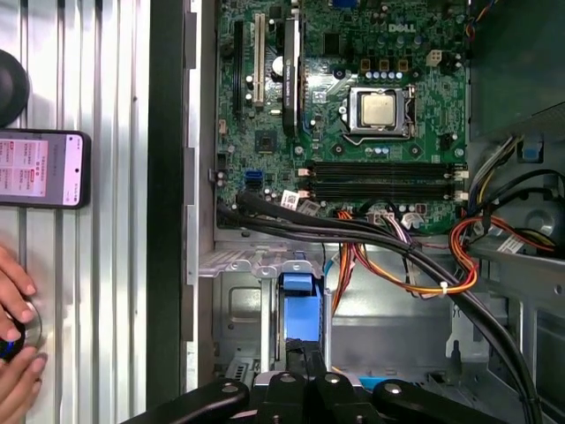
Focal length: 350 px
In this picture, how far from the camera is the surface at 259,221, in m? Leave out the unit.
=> 0.284
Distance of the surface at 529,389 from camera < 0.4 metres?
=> yes
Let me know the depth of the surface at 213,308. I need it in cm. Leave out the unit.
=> 35.9
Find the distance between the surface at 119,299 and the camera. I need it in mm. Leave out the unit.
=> 370
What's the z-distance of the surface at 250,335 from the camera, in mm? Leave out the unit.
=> 360
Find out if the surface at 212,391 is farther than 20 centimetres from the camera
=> no
